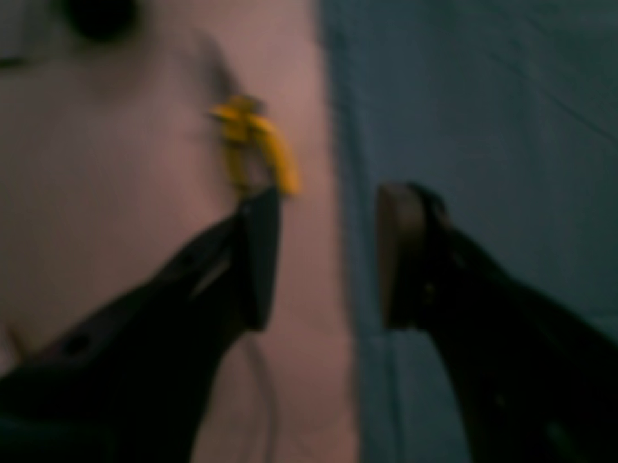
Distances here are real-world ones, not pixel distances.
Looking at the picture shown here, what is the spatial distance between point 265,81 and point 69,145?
8.11 inches

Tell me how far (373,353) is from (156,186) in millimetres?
253

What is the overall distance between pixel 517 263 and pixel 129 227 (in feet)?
1.158

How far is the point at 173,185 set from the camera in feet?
1.120

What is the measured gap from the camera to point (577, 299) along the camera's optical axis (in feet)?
0.866

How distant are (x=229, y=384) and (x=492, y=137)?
0.319 metres

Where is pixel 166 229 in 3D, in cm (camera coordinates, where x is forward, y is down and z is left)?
(34.3, -0.2, 13.3)

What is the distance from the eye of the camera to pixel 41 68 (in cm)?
37.2

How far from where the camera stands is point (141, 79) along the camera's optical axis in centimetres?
34.8

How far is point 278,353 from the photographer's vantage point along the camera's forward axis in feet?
1.042

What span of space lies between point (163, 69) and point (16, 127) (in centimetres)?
17.0

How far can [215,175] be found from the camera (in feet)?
1.090

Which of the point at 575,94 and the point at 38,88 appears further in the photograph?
the point at 38,88

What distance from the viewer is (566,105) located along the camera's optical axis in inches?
10.58

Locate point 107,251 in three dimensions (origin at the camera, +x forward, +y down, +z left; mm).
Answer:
(355, 20, 194)

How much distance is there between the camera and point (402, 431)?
29.1cm

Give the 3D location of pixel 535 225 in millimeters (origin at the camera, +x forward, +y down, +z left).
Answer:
(272, -5, -187)

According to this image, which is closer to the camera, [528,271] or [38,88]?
[528,271]

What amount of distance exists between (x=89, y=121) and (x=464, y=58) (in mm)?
354

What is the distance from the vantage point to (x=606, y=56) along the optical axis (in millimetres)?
263

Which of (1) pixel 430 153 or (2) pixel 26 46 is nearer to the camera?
(1) pixel 430 153
